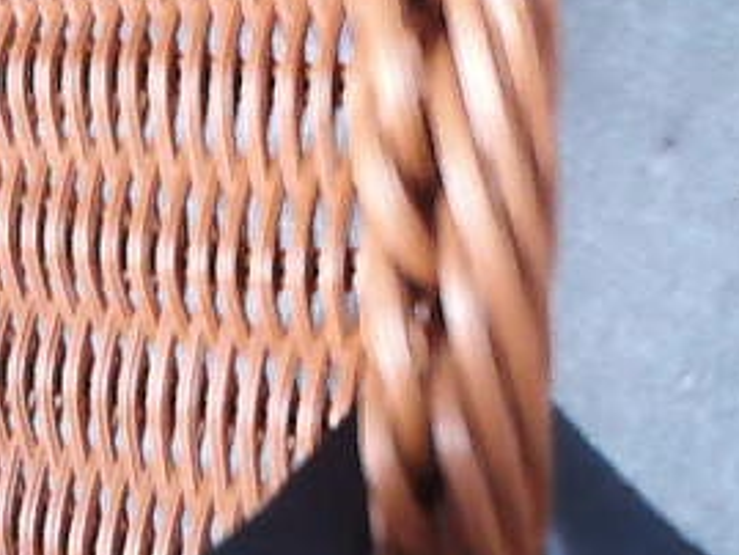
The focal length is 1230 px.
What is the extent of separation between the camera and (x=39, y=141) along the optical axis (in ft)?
0.710

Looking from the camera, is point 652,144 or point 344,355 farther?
point 652,144

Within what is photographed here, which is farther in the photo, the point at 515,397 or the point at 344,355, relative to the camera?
the point at 344,355

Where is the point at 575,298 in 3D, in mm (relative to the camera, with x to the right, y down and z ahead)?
(51, 5, 308)

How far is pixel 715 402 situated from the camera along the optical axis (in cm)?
29.2

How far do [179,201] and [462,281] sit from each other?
0.366ft

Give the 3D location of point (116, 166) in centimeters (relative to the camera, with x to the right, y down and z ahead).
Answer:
(-4.1, -1.8, 20.6)

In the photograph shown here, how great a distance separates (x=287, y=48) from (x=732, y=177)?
14.9 cm

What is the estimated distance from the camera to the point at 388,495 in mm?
94

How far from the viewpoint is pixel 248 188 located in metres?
0.191

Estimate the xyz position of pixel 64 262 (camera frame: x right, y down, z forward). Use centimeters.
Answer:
(-5.1, -0.3, 21.3)

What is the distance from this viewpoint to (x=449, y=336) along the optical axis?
0.310ft

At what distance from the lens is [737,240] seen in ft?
0.964

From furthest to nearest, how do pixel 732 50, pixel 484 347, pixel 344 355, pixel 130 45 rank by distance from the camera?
pixel 732 50
pixel 130 45
pixel 344 355
pixel 484 347

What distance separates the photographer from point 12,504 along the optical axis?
21.9 centimetres

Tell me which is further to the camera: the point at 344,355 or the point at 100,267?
the point at 100,267

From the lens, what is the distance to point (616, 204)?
1.007 ft

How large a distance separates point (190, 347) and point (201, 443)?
0.58 inches

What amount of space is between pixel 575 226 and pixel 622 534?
21.5cm

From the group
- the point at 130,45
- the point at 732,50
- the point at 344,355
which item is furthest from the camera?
the point at 732,50

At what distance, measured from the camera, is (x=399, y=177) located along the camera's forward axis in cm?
9.5

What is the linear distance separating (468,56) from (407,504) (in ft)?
0.110

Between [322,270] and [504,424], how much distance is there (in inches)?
3.61
